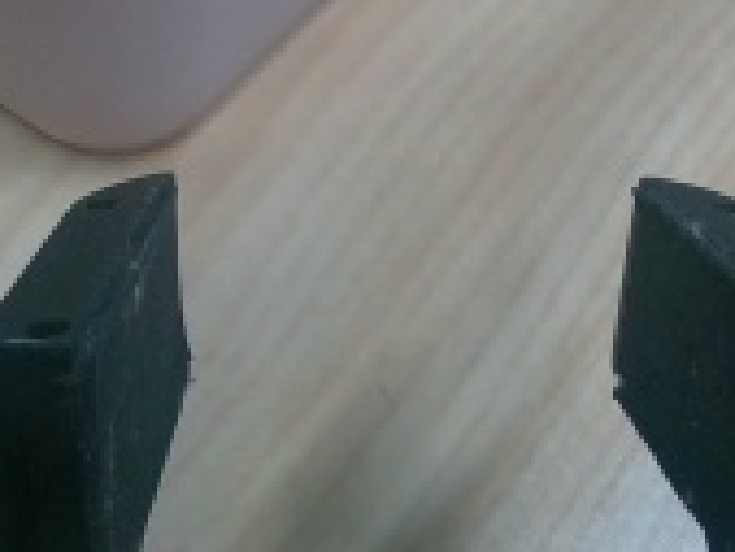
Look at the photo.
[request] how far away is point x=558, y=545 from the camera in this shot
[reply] 0.13 meters
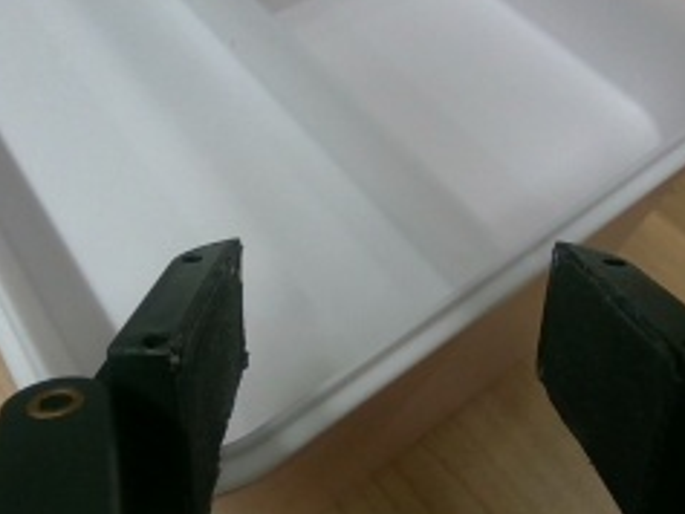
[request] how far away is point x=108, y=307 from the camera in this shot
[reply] 0.17 meters
